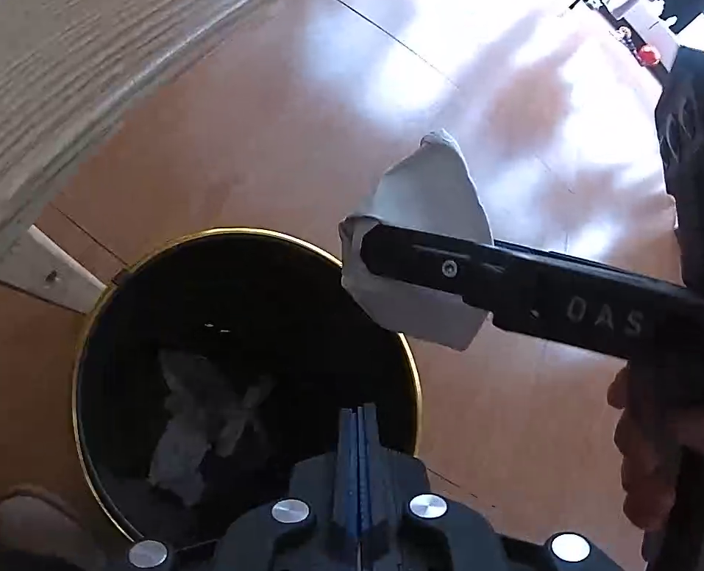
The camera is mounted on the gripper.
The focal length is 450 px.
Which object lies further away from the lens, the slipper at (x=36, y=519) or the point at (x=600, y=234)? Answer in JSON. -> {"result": "point at (x=600, y=234)"}
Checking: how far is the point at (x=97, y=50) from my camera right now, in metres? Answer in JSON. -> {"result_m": 0.099}
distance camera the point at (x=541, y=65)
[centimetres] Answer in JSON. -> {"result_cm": 136.9}
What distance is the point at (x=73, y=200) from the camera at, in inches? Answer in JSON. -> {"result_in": 20.2}
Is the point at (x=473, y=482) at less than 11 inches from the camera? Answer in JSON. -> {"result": false}
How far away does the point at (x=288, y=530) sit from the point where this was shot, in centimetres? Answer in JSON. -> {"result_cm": 7.1}
